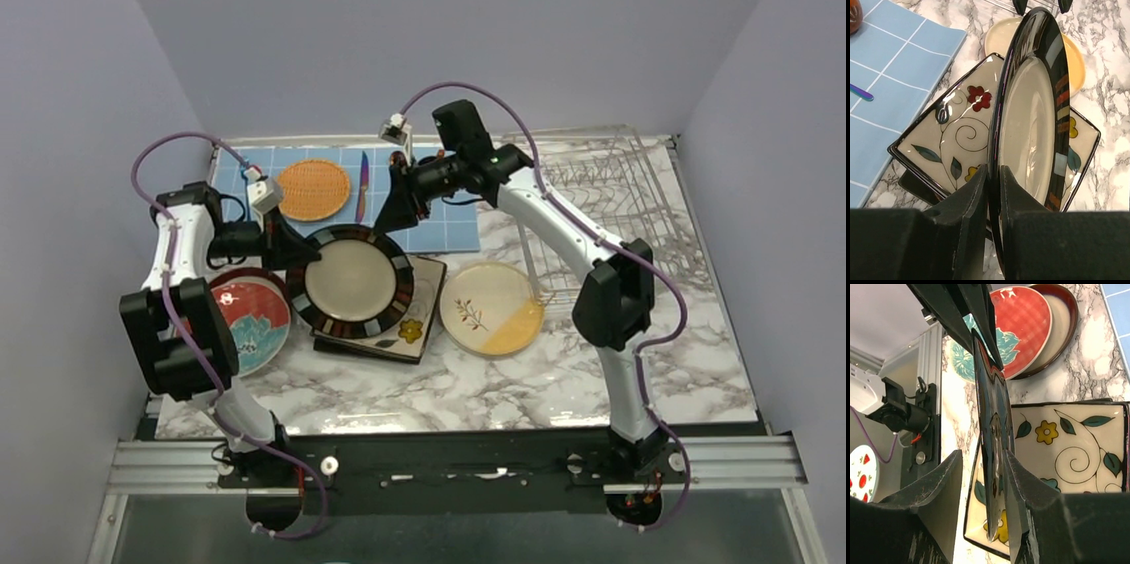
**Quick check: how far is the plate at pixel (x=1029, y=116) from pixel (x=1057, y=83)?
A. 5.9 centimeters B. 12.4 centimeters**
A

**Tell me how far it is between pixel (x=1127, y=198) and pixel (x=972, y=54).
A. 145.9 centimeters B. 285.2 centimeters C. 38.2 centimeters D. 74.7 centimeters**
C

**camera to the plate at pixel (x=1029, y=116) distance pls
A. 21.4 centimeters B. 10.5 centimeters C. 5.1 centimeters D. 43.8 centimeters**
A

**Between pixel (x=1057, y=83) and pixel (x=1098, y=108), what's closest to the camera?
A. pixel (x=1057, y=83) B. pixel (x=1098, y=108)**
A

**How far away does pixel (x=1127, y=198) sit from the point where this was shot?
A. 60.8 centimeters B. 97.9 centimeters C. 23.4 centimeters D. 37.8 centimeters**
D

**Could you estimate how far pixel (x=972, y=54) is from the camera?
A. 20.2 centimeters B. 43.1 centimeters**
B

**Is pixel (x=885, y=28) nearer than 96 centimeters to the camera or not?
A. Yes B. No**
A

